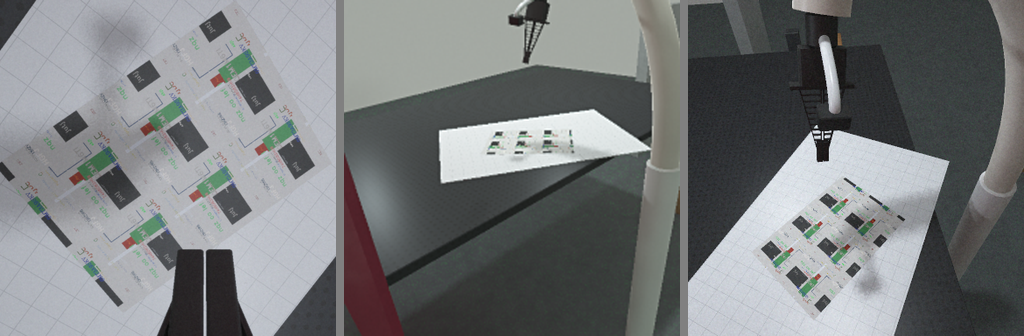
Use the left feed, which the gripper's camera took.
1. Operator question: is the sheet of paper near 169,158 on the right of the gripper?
nope
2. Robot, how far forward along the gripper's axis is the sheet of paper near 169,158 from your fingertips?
0.249 m
